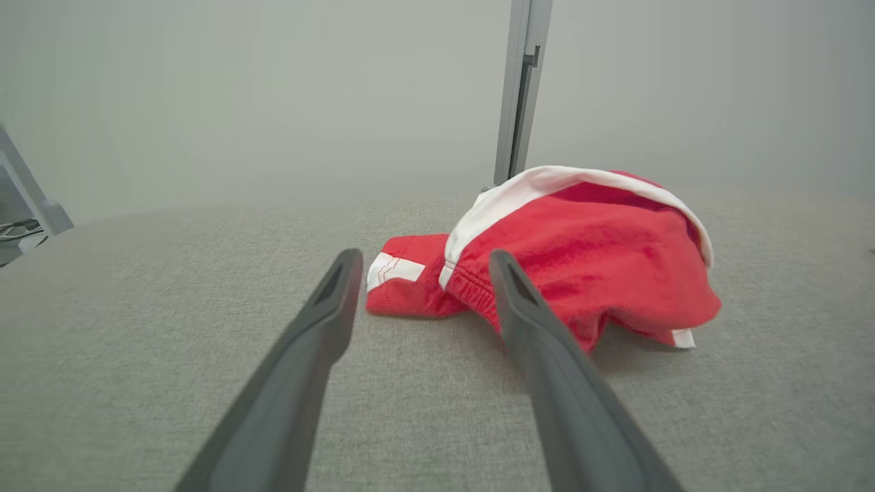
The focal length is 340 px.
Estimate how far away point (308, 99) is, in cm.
60.7
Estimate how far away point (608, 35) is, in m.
0.579
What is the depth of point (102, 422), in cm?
17.0
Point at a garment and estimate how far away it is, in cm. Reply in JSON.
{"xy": [606, 240], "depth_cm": 18.0}
